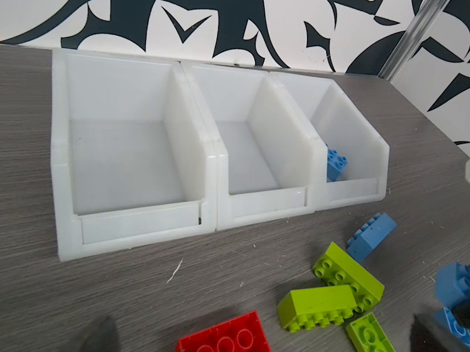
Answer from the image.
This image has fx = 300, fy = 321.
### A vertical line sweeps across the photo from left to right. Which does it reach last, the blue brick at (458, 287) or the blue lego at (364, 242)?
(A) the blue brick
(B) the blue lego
(A)

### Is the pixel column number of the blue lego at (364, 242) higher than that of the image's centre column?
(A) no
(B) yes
(B)

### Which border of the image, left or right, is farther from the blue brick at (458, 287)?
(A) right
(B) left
(B)

